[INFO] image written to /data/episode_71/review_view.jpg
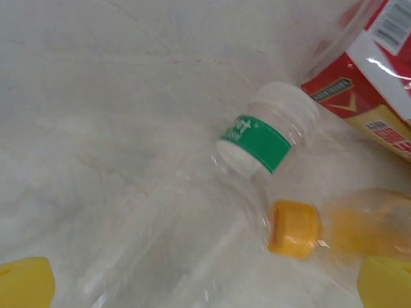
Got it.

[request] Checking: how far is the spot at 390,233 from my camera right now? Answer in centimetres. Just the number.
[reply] 15.7
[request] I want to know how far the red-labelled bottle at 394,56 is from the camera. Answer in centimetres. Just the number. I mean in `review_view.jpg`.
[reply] 15.2
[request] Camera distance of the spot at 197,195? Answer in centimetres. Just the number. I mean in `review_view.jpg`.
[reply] 19.1
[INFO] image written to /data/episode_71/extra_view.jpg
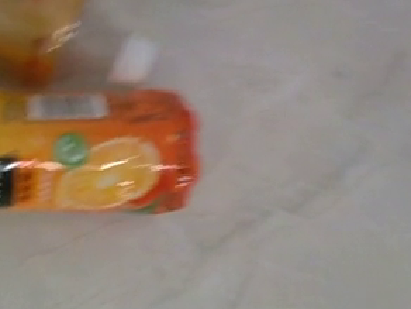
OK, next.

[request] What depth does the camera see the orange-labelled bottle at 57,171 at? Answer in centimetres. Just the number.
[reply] 24.7
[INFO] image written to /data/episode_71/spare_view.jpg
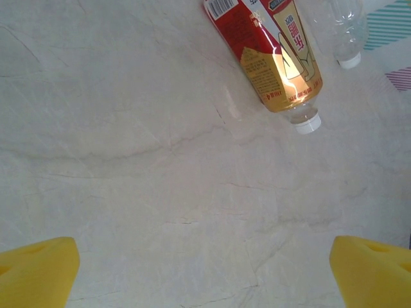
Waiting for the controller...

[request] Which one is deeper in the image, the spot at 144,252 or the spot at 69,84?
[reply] spot at 144,252
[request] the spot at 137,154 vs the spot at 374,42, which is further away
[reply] spot at 374,42
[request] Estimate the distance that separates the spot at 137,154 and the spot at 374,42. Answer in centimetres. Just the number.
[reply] 48.5
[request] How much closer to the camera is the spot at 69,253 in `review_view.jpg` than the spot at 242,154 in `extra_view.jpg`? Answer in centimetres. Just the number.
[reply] 18.0
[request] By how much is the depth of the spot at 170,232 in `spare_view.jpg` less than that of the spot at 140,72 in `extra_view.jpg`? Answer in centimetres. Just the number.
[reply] 6.5
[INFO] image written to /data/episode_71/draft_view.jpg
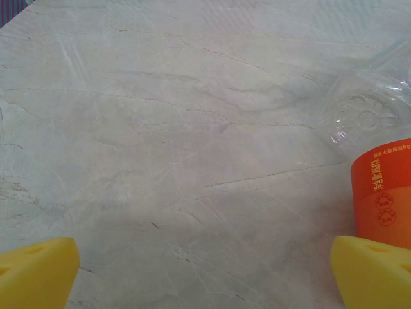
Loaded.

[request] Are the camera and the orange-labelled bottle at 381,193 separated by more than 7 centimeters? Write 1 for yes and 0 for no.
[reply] 1
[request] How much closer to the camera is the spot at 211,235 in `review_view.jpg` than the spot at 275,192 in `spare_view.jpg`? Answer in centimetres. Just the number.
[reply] 12.2
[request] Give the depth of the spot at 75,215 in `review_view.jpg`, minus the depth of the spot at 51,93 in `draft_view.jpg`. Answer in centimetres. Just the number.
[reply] -3.7
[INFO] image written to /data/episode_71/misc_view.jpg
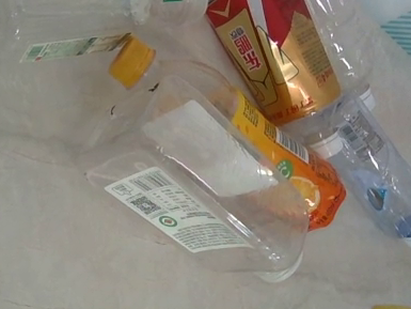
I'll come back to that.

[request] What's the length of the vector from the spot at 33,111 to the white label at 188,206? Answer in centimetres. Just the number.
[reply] 12.0
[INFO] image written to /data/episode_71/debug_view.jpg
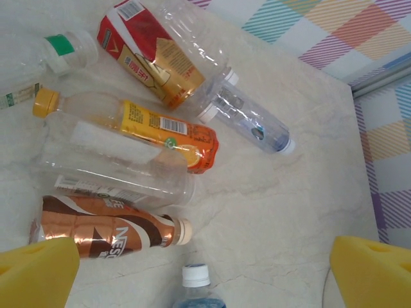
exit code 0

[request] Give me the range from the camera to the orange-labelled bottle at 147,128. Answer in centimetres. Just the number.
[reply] 27.7
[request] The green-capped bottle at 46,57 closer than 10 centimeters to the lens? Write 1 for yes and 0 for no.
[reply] 0
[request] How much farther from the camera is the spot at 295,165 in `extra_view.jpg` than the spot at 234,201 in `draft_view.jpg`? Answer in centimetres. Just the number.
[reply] 20.8
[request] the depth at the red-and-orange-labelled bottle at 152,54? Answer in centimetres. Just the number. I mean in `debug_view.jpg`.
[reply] 30.6
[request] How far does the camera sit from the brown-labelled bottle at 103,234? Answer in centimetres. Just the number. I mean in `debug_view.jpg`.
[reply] 22.7
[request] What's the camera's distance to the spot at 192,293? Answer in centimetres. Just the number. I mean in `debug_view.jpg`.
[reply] 27.5
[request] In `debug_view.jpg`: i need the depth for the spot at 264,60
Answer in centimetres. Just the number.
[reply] 52.1
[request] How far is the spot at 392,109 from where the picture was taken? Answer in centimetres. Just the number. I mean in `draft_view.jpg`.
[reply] 13.7
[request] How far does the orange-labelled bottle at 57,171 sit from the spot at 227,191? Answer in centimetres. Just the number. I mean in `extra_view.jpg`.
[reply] 12.4
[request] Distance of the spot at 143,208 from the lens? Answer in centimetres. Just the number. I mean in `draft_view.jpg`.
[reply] 15.4
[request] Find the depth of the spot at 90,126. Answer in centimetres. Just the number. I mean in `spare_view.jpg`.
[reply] 19.4
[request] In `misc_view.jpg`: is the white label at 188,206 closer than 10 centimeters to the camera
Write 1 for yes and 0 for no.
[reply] 0
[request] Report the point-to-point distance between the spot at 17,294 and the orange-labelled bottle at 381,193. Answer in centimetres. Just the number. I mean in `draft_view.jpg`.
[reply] 13.8
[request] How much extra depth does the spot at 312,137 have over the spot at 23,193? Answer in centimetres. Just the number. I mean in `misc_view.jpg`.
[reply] 13.1
